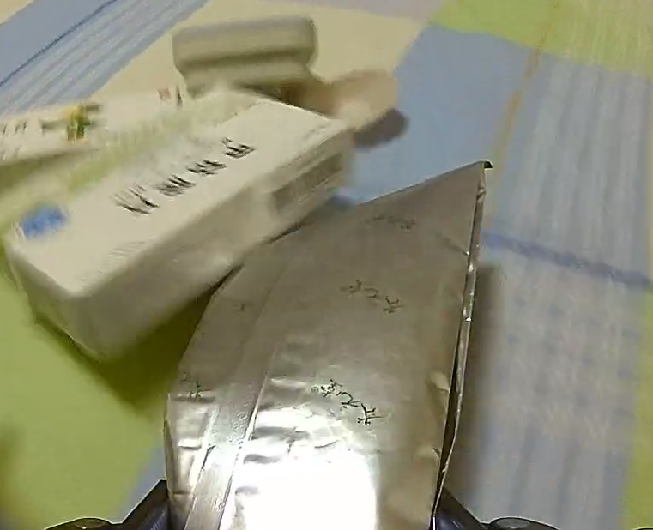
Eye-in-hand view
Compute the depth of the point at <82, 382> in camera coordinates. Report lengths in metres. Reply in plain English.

From where the picture was taken, the point at <82, 382> is about 0.206 m away.

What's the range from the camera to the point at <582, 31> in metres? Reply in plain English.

The range from the camera to the point at <582, 31> is 0.380 m.

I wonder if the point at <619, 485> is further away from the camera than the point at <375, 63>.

No.

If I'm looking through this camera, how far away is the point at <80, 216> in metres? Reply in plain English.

In this image, the depth of the point at <80, 216> is roughly 0.189 m.

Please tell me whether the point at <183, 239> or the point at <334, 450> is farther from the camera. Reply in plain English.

Of the point at <183, 239> and the point at <334, 450>, the camera is farther from the point at <183, 239>.

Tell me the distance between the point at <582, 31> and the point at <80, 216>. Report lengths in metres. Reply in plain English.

Straight-line distance, the point at <582, 31> to the point at <80, 216>: 0.339 m.

